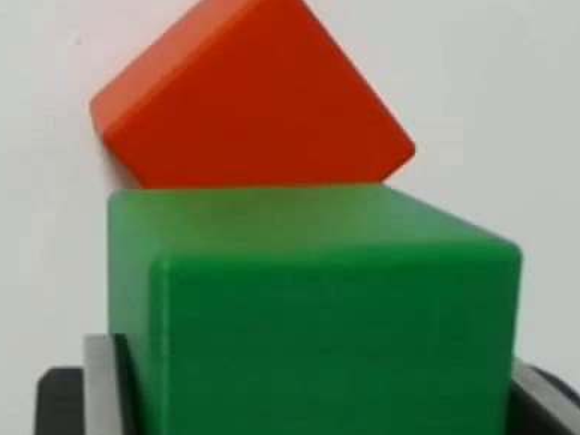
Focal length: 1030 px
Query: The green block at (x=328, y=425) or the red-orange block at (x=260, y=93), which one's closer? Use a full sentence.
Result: Of the green block at (x=328, y=425) and the red-orange block at (x=260, y=93), the one nearer the lens is the green block.
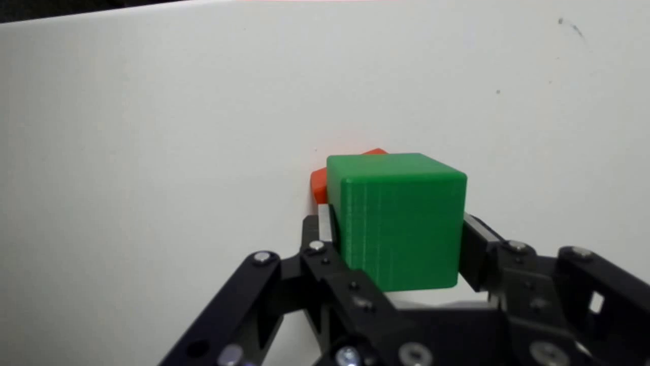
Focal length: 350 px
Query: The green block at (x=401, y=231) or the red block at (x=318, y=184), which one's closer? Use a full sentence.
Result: Of the green block at (x=401, y=231) and the red block at (x=318, y=184), the one nearer the lens is the green block.
